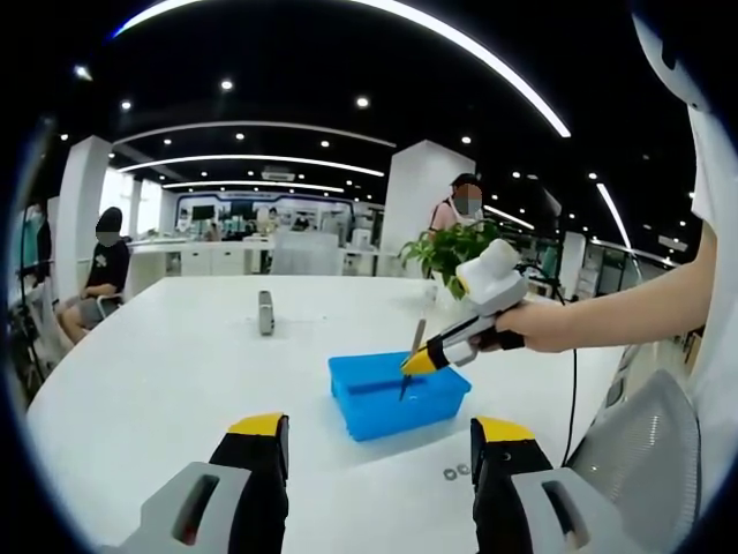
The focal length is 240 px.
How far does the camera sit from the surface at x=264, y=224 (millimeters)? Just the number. 4384
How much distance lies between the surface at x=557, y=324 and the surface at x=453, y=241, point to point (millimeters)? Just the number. 558
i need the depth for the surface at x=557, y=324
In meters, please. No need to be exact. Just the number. 0.21
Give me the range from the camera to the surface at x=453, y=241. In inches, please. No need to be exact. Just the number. 29
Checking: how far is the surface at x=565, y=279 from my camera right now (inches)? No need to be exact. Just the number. 156
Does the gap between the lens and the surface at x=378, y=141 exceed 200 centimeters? Yes
